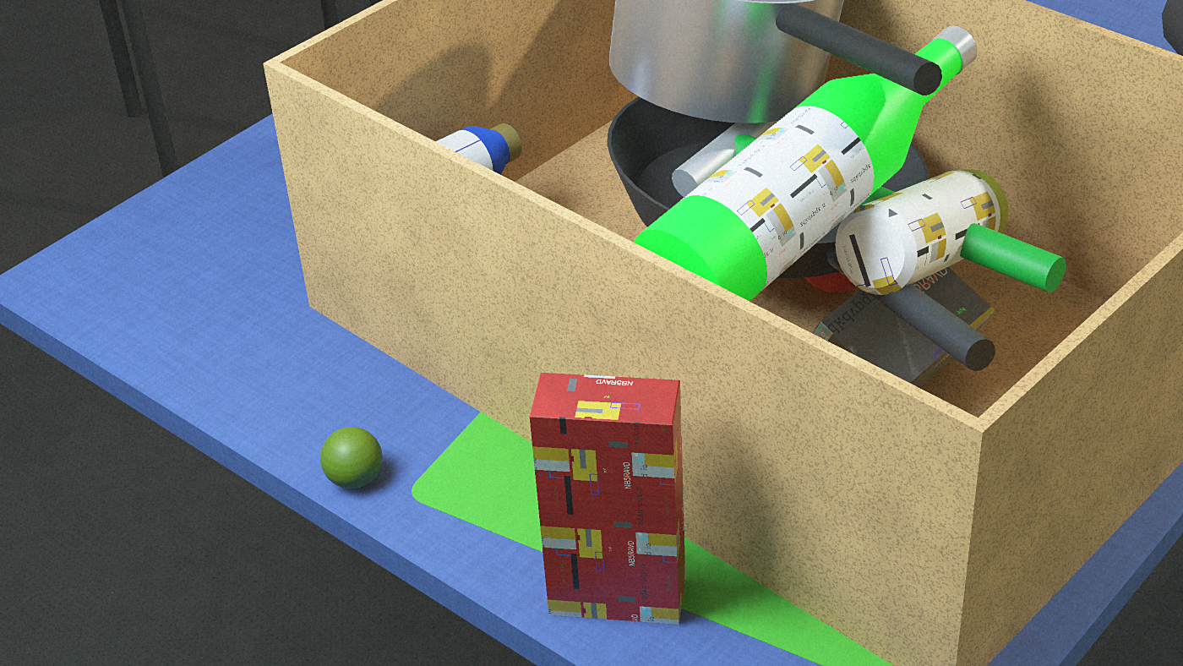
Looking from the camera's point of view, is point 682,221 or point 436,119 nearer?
point 682,221

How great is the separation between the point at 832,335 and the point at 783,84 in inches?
8.05

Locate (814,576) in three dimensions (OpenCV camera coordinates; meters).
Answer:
(0.138, 0.151, 1.136)

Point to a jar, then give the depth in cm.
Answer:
(917, 229), 118.3 cm

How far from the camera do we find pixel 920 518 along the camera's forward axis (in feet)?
3.391

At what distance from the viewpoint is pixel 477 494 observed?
49.58 inches

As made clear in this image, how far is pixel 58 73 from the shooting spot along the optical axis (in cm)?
340.9

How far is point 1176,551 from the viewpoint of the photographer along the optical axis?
7.675 feet

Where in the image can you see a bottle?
(799, 177)

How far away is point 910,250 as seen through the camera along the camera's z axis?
1178mm

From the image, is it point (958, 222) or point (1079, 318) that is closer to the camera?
point (958, 222)

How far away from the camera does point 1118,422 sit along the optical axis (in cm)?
111.6

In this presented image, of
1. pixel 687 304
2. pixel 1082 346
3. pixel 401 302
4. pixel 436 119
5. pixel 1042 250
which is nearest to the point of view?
pixel 1082 346

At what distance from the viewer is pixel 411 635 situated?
7.534ft

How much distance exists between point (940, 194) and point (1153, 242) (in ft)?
0.657

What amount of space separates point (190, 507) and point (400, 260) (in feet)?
4.263

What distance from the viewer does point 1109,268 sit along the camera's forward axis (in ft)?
4.478

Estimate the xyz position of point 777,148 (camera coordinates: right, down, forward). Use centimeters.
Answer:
(11.7, -11.6, 115.2)

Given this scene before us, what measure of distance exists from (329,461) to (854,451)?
38.6 centimetres
